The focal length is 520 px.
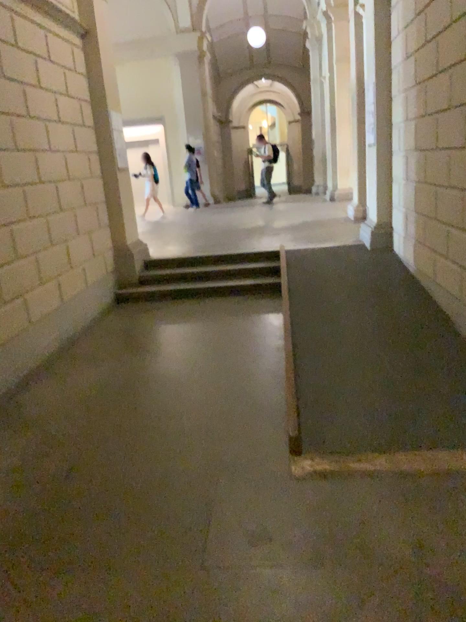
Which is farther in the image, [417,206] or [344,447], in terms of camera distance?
[417,206]

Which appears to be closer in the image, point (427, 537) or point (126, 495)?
point (427, 537)

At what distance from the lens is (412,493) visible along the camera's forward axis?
91.8 inches

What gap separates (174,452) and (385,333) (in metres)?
1.94

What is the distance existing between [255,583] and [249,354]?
2378 mm

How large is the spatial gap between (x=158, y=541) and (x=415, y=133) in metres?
4.06

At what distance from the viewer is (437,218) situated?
4.20 meters

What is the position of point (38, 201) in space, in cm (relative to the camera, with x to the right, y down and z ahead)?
(-168, -89, 451)

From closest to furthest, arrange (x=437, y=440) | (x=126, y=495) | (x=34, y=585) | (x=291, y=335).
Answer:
1. (x=34, y=585)
2. (x=126, y=495)
3. (x=437, y=440)
4. (x=291, y=335)

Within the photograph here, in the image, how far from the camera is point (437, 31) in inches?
154

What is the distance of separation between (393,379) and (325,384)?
431 millimetres

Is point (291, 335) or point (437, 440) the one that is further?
point (291, 335)

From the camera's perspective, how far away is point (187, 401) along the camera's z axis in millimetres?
3475

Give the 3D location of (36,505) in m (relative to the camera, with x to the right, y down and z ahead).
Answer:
(-0.94, 0.97, 2.50)

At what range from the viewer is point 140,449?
9.57ft

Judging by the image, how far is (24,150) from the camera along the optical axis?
4281 mm

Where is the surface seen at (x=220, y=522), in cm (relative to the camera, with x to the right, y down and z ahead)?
(-5, 95, 226)

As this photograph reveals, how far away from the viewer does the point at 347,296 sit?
4.77 meters

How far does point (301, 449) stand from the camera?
107 inches

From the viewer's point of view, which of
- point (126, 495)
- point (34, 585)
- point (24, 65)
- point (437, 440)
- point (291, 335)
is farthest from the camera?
point (24, 65)

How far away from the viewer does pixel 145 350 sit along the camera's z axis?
4.55m

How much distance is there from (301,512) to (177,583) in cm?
62

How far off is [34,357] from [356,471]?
2823 millimetres
